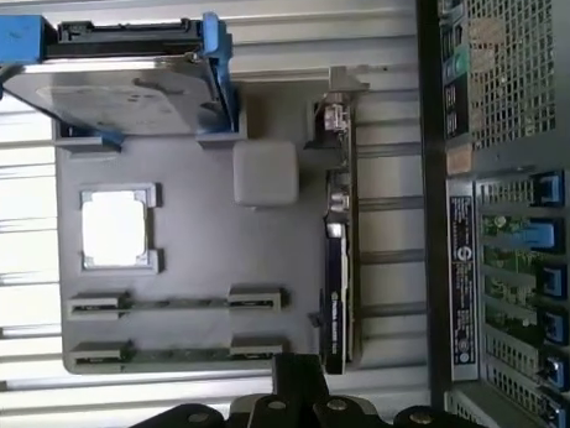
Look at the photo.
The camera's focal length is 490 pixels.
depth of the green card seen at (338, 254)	11 inches.
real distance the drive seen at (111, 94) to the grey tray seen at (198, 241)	5 inches.
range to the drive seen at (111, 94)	9 inches.
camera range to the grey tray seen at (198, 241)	14 inches.
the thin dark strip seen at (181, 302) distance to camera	14 inches.
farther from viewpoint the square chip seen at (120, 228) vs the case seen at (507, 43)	The square chip.
